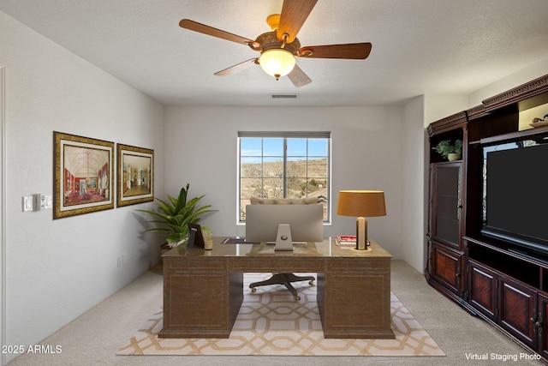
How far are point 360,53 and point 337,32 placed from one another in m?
0.51

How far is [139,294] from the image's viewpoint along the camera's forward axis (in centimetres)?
369

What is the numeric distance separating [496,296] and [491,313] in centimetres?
20

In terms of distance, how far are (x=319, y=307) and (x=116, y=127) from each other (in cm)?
304

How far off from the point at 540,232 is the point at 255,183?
378cm

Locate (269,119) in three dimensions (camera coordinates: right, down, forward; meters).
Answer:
(-0.08, -1.04, 5.21)

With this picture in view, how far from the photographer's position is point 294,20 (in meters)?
1.80

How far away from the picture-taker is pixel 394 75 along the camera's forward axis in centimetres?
359

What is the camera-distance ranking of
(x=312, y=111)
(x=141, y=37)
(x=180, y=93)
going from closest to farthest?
(x=141, y=37) < (x=180, y=93) < (x=312, y=111)

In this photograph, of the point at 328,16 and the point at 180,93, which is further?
the point at 180,93

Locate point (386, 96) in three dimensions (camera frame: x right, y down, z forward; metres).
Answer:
(1.60, -1.23, 4.53)

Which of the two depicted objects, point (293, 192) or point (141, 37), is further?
point (293, 192)

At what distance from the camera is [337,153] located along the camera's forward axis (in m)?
5.19

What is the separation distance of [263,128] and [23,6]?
3423 mm

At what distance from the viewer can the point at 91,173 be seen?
329 cm

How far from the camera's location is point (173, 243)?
4.39 metres

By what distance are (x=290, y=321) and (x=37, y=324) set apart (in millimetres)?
2106

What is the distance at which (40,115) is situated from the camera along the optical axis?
2.61 meters

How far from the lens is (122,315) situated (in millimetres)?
3100

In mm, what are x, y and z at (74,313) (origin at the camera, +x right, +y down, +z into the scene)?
(-1892, 1231, 3014)

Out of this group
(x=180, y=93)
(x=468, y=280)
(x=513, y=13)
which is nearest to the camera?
(x=513, y=13)

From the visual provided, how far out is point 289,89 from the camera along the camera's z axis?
13.9ft

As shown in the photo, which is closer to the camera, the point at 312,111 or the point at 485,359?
the point at 485,359
